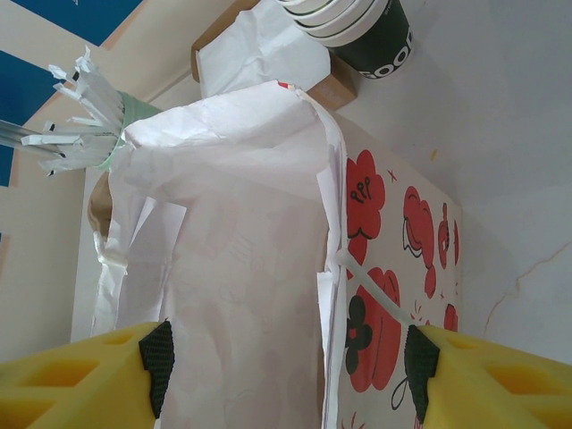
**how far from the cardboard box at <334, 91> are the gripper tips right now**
34.5 cm

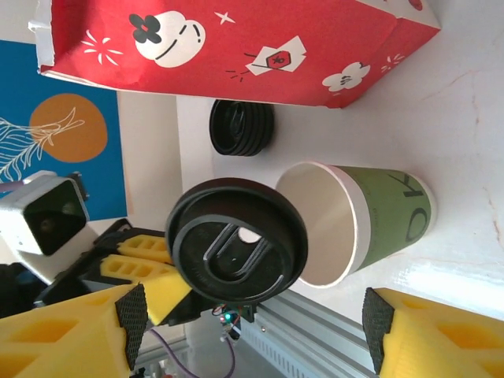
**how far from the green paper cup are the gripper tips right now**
11.1 cm

